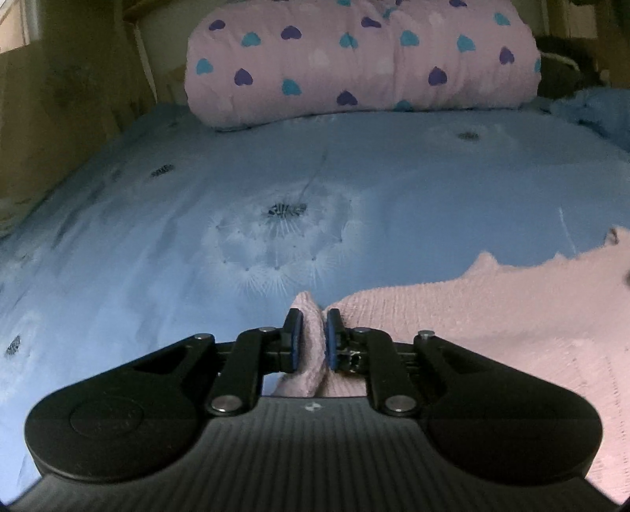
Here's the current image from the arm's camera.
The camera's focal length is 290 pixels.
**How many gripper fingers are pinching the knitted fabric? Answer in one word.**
Two

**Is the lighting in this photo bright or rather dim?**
The lighting is rather dim and soft.

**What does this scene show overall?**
A black gripper is closed around part of a pale pink knitted fabric lying on a blue sheet printed with dandelion-like flowers. Behind it, across the far side, lies a rolled or bundled pink fabric covered with colored hearts.

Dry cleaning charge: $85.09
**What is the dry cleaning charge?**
The dry cleaning charge is $85.09.

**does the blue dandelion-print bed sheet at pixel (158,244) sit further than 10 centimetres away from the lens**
Yep.

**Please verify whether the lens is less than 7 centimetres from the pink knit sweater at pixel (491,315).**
Nope.

